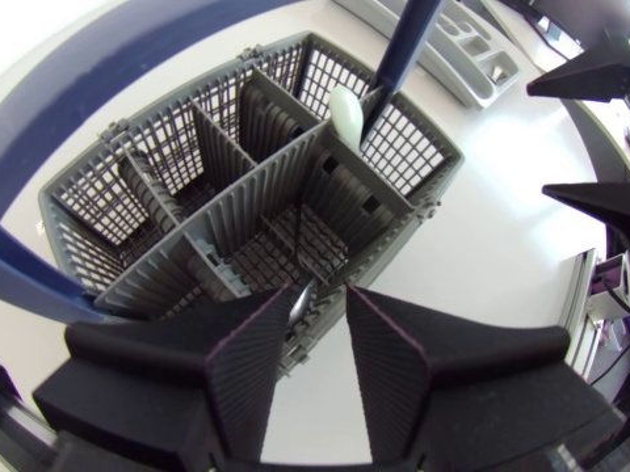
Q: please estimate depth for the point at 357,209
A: Somewhere near 20.4 centimeters.
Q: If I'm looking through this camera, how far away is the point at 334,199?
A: Depth: 21.5 centimeters.
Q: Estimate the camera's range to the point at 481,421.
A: Approximately 3.1 centimeters.
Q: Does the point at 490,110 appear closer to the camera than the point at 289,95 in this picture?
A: Nope
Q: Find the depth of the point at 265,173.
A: The depth is 15.9 centimeters.
